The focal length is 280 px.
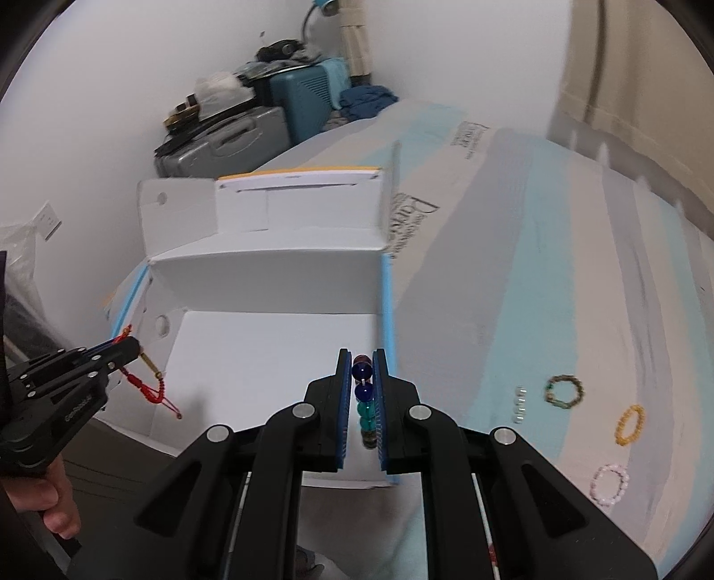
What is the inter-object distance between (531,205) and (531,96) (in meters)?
0.62

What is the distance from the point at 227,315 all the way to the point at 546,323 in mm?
496

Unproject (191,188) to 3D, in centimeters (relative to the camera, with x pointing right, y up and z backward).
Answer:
(-31.2, 18.5, -40.0)

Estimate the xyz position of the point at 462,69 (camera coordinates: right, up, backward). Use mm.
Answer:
(397, 899, -793)

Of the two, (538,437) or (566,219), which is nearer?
(538,437)

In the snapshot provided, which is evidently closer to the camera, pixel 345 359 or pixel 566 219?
pixel 345 359

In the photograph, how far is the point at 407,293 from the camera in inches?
15.95

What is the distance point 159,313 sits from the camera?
32.5cm

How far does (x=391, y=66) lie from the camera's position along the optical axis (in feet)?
3.04

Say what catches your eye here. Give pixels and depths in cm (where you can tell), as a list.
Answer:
- bed [535,267]: 43.7 cm
- dark green bracelet [564,391]
- multicolour bead bracelet [363,393]

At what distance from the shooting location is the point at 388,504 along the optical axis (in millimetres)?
231

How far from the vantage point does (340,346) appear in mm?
353

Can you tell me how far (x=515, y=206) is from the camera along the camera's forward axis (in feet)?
1.84

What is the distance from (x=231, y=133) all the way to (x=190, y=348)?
678 mm

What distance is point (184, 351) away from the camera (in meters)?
0.35

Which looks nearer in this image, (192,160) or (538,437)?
(538,437)

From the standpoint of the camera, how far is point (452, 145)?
0.77 meters

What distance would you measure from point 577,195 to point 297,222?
2.556ft
